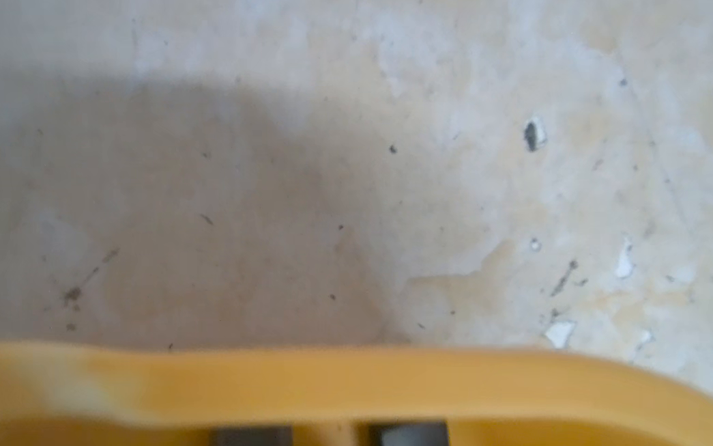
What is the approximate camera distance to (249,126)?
10.5 cm

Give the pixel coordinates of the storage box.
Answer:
(338,376)

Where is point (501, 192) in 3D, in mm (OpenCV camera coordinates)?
(34, -6, 122)

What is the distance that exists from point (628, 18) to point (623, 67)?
0.036 feet

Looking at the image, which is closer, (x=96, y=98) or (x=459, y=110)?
(x=96, y=98)

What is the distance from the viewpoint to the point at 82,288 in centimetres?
9.0

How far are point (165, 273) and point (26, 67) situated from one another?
0.164 ft

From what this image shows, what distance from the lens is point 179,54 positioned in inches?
3.98

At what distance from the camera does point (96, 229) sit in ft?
0.302

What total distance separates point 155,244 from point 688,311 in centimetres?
13.6

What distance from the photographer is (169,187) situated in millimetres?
98

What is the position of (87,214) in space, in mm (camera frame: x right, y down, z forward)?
(-59, -2, 92)

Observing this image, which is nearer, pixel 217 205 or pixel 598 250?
pixel 217 205

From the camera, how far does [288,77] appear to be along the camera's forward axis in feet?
0.355

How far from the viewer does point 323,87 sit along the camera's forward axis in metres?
0.111

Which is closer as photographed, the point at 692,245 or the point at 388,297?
the point at 388,297

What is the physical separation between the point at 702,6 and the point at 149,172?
0.467ft

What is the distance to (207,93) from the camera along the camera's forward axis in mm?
102
